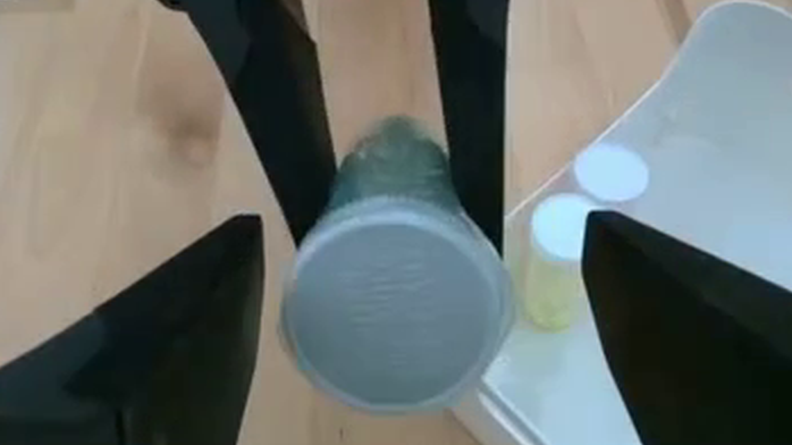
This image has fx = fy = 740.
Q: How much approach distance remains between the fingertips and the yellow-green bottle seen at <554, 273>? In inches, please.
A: 5.1 inches
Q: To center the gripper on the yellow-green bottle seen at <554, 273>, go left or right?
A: Right
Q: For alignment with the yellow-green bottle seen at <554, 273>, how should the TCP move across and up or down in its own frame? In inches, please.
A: 2.2 inches right, then 3.3 inches down
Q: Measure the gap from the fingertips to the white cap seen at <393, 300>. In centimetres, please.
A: 2.2 centimetres
